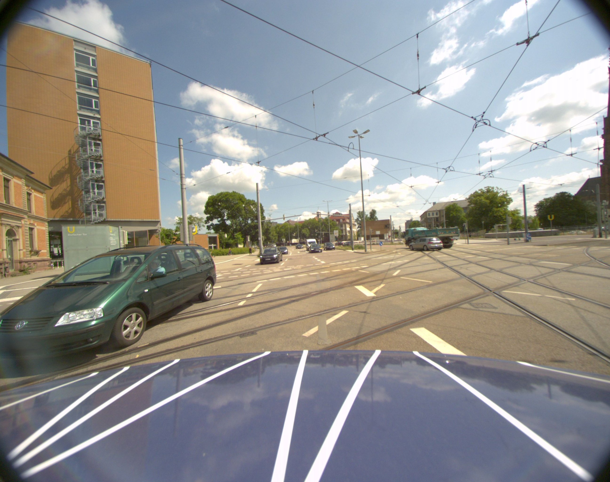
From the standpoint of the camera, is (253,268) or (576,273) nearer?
(576,273)

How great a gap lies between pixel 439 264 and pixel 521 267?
376cm

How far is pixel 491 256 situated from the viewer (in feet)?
56.2

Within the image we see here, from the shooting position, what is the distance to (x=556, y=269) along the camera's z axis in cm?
969

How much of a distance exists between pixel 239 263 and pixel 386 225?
5715 cm

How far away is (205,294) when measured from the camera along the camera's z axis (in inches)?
251

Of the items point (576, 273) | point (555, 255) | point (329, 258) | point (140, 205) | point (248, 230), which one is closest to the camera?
point (576, 273)

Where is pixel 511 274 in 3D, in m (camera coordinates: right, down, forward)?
(8.66, 1.32, 9.04)

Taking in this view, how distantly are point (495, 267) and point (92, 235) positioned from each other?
2868cm

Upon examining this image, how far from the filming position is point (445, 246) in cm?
2128

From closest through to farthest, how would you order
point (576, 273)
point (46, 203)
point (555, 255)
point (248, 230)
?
point (576, 273) → point (555, 255) → point (46, 203) → point (248, 230)

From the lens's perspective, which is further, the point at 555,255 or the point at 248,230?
the point at 248,230

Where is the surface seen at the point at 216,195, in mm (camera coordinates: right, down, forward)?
(-29026, -15534, 69456)

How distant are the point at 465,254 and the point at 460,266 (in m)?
9.69

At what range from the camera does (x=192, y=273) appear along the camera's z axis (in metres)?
5.86

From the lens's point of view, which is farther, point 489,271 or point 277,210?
point 277,210

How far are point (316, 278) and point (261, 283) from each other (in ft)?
8.82

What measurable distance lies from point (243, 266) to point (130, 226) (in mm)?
31912

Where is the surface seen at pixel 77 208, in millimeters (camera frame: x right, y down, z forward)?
(-37712, -5806, 35306)

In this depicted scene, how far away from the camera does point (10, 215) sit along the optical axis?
19.6 metres

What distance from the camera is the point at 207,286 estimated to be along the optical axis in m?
6.49

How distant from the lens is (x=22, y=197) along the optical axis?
72.3ft

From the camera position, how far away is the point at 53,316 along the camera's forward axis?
10.2 ft
